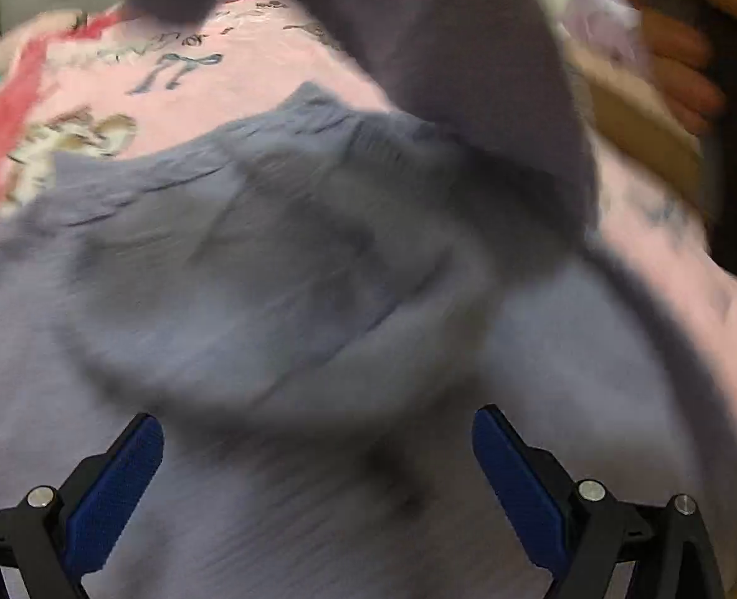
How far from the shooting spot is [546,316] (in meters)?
0.23

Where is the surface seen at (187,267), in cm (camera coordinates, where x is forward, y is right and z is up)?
(20.9, -10.7, 2.0)

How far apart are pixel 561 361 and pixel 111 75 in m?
0.75

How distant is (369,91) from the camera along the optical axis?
45.4 centimetres

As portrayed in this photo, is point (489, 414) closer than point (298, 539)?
Yes

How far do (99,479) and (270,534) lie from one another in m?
0.10

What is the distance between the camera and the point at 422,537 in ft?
0.47

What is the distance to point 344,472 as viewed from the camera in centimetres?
15.7

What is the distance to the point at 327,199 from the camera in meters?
0.25

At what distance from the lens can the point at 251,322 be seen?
0.19 m

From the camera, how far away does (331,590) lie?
124 millimetres

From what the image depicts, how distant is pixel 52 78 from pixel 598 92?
1027 millimetres

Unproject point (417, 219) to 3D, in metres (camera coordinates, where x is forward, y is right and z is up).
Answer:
(0.254, 0.034, 0.054)

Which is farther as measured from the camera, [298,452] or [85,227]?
[85,227]

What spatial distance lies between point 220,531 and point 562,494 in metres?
0.14

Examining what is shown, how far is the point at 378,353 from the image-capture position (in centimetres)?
19.0

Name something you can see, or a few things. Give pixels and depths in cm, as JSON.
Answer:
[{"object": "lavender knitted sweater", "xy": [213, 291], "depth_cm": 20.1}, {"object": "pink printed bedspread", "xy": [232, 73], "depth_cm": 45.8}]

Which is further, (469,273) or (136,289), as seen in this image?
(469,273)
